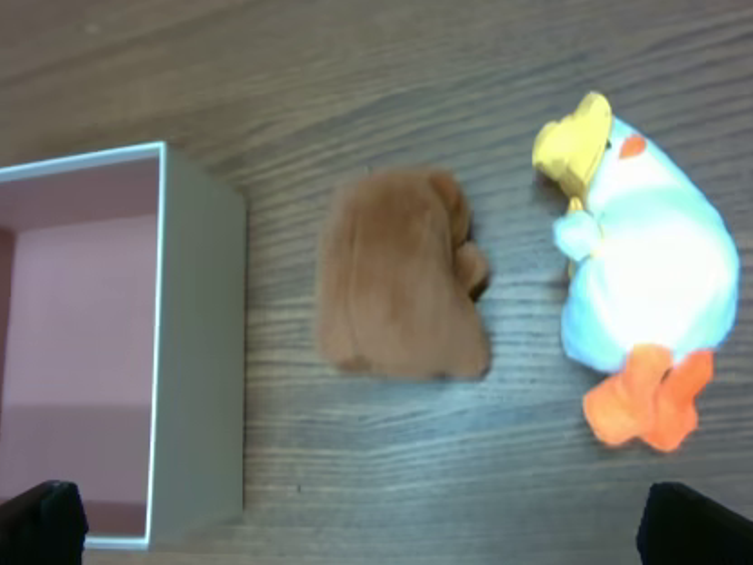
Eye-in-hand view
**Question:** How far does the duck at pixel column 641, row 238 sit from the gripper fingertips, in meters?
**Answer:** Close to 0.194 m.

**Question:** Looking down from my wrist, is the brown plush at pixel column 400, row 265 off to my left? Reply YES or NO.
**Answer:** NO

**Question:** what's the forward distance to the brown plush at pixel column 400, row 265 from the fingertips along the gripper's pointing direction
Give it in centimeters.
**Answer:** That'd be 16.4 cm.

